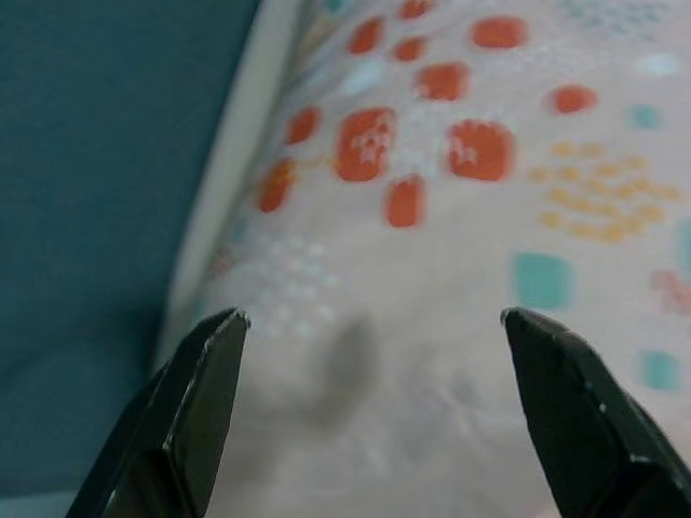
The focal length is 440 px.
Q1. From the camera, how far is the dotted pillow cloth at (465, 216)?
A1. Depth: 7.8 in.

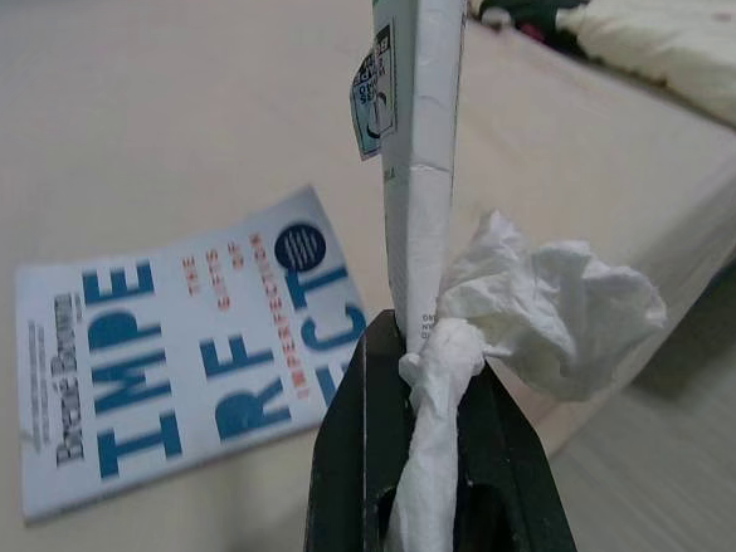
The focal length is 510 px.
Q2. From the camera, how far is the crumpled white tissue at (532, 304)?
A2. Depth: 3.3 in.

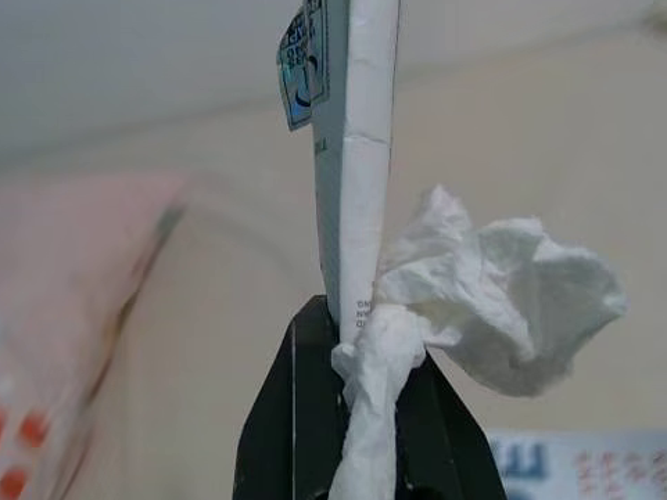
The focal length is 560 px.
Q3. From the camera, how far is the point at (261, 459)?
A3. Depth: 2.6 in.

